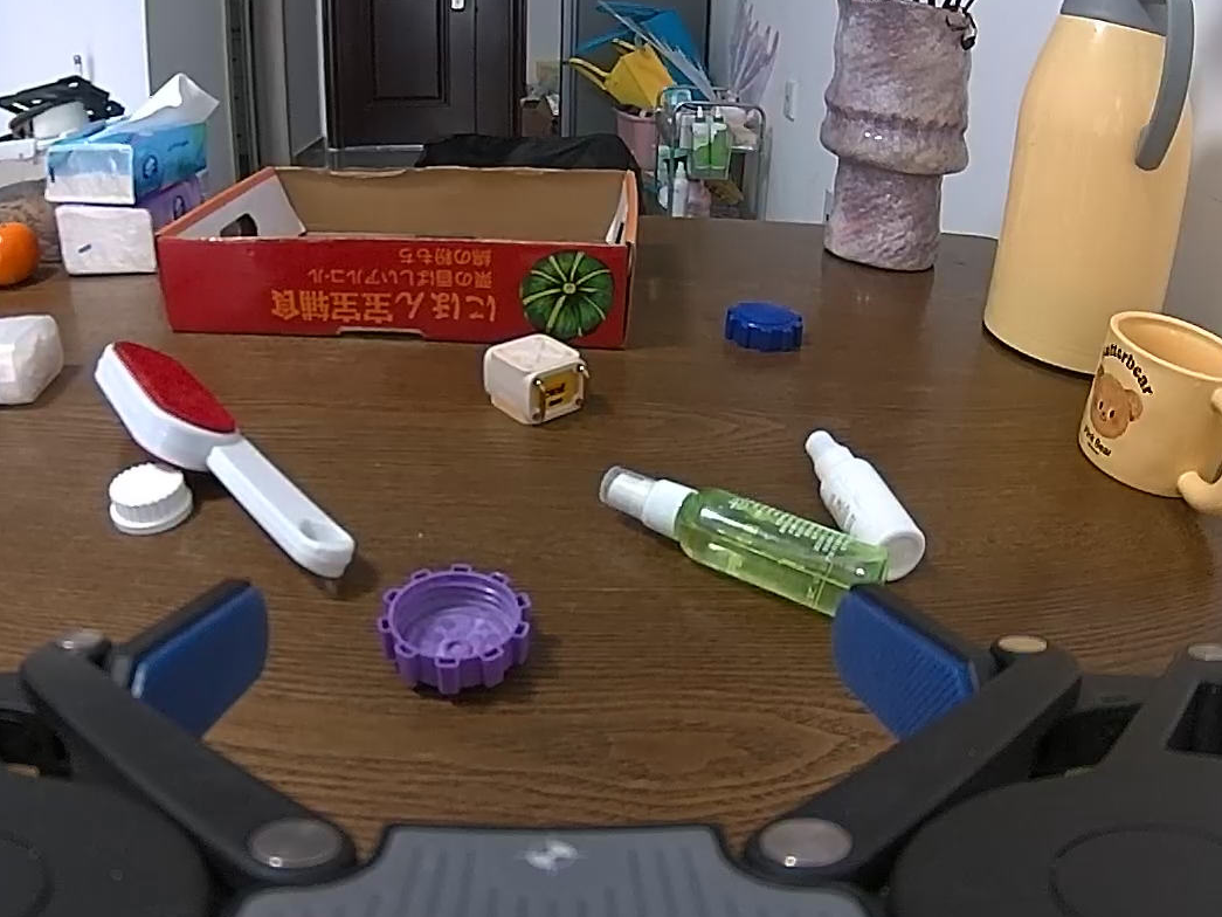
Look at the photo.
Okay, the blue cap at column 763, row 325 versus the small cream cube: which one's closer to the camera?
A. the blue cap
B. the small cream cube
B
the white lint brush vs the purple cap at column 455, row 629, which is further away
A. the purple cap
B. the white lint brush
B
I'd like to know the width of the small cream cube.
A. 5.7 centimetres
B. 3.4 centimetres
A
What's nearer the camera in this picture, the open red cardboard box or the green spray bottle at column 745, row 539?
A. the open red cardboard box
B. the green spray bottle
B
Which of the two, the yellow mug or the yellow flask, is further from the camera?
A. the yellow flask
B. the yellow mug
A
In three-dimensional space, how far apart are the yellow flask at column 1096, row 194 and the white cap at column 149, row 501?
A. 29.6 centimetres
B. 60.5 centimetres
B
